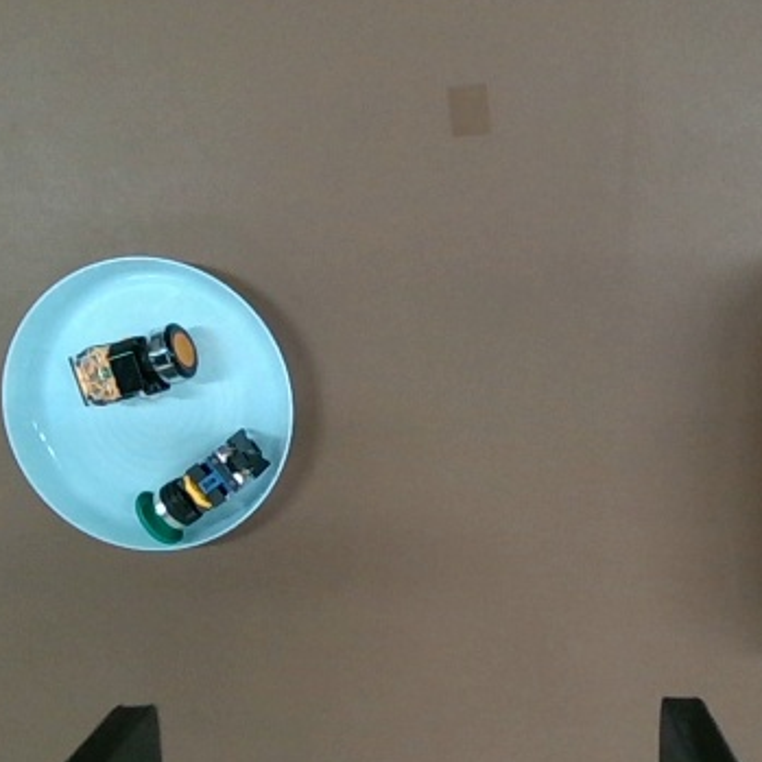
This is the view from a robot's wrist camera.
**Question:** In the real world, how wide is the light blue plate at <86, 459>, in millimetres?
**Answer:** 182

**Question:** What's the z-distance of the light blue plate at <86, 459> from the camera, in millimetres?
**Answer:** 541

